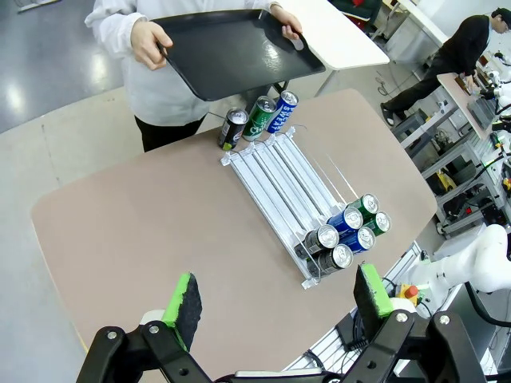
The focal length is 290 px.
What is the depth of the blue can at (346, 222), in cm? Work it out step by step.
True size ≈ 4.9 cm
Endpoints: (340, 213), (352, 232)
Size in the image = √((352 - 340)² + (232 - 213)²) = 22 px
Depth = focal length × true size / size in the image = 290 × 4.9 / 22 = 64.6 cm
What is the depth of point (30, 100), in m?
1.458
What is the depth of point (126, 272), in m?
0.539
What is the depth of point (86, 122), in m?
1.554
